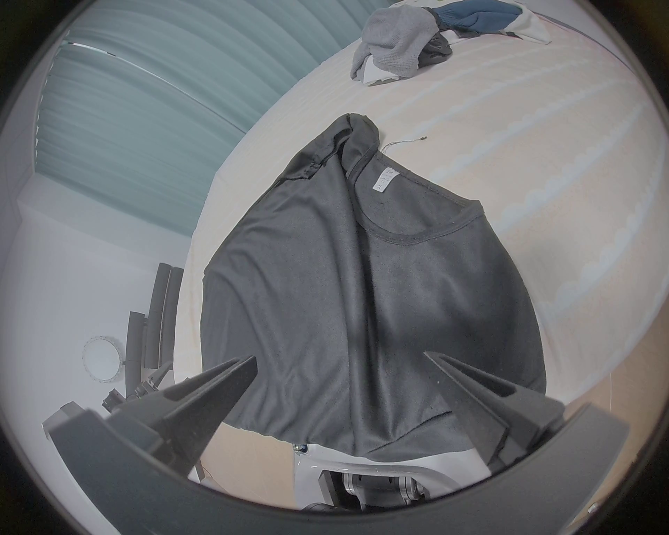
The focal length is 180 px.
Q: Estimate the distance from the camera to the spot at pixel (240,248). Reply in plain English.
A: It's 14.0 inches away.
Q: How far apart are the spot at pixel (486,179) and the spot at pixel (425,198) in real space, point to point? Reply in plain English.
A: About 2.4 inches, straight-line.
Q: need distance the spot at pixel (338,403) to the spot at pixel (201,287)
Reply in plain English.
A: approx 21.3 inches
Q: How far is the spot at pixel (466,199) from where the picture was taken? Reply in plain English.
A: It's 5.1 inches away.
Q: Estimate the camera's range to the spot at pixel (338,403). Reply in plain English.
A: Looks like 5.7 inches.
